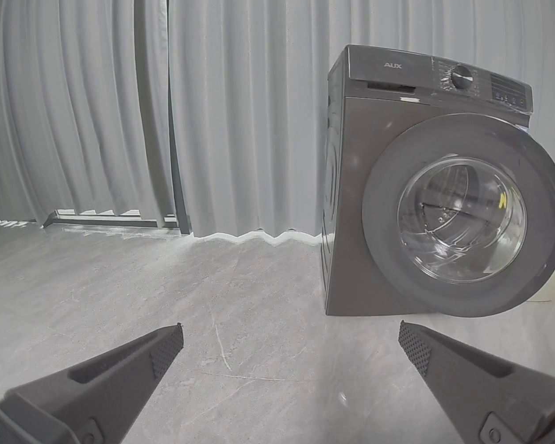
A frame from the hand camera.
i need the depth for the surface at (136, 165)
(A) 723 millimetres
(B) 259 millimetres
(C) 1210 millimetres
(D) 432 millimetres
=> C
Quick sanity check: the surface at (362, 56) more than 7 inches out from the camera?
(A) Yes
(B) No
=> A
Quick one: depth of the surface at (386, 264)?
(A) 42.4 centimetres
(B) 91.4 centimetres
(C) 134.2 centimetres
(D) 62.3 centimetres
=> D
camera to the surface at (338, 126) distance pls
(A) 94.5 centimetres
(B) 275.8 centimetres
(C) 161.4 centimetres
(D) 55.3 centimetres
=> D
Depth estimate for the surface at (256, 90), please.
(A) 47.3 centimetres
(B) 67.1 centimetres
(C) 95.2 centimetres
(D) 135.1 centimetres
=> C
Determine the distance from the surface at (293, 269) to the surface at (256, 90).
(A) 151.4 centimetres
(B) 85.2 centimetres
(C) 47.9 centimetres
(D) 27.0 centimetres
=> B
